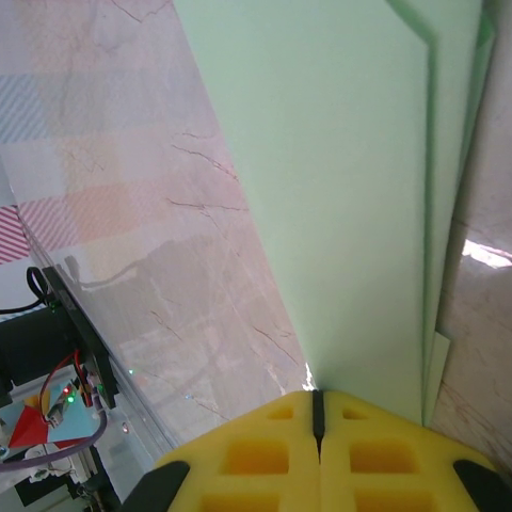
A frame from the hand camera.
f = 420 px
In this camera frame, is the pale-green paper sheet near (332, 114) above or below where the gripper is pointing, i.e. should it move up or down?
Up
